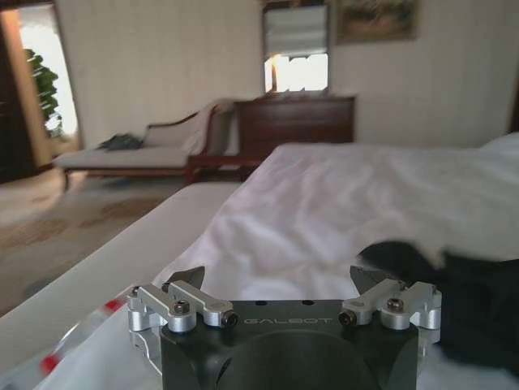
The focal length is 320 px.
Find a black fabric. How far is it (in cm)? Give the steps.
Location: (122, 141)
Edge pixels: (100, 143), (142, 140)
Apparent span = √((142 - 100)² + (143 - 140)²) = 42 px
Physical span ≈ 48.7 cm
Depth = focal length × physical span / apparent span = 320 × 48.7 / 42 = 371.0 cm
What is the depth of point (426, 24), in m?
3.074
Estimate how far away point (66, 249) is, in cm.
203.8
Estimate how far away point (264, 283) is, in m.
0.449
